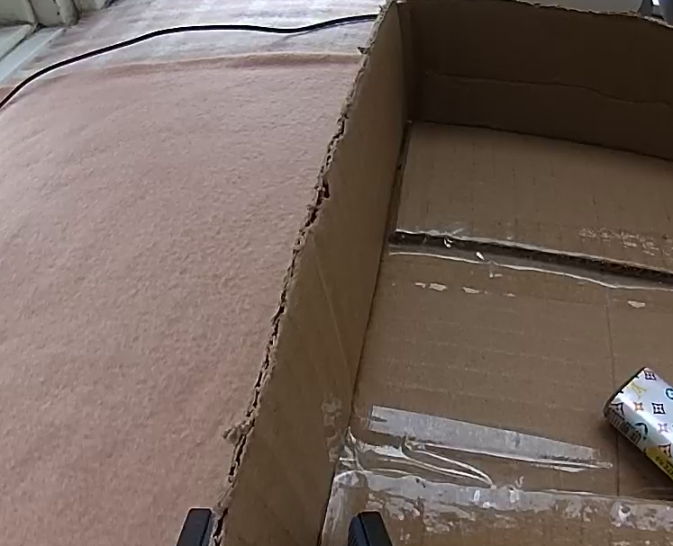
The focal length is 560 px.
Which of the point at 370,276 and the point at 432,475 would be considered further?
the point at 370,276

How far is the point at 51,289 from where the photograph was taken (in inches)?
7.75

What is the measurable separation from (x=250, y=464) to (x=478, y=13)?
7.94 inches

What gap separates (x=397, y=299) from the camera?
0.576ft

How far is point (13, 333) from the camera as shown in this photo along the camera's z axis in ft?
0.603

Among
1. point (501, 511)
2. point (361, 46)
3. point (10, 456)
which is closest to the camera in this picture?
point (501, 511)

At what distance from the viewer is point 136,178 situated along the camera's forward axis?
24.1cm

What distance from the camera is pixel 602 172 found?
216 millimetres

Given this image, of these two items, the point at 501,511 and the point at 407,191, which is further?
the point at 407,191

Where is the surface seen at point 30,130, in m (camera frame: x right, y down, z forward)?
(-0.181, -0.095, 0.295)

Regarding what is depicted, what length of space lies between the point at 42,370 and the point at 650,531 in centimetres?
19.5

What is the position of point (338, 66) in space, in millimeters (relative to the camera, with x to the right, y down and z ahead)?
(3, -119, 301)

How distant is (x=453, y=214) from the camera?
0.199m

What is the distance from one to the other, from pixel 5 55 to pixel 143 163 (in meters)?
0.281

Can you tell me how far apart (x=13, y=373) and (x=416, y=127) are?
0.627 feet

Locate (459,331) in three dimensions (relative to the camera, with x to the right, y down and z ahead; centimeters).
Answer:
(3.7, 1.7, 16.5)

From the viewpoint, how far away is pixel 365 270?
0.534 ft

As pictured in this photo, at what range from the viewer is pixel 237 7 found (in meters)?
0.398

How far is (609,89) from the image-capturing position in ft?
0.699

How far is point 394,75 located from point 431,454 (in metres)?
0.136

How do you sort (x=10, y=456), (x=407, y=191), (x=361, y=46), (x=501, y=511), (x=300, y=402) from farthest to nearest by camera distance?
(x=361, y=46) → (x=407, y=191) → (x=10, y=456) → (x=501, y=511) → (x=300, y=402)

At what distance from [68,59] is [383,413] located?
36.5 cm
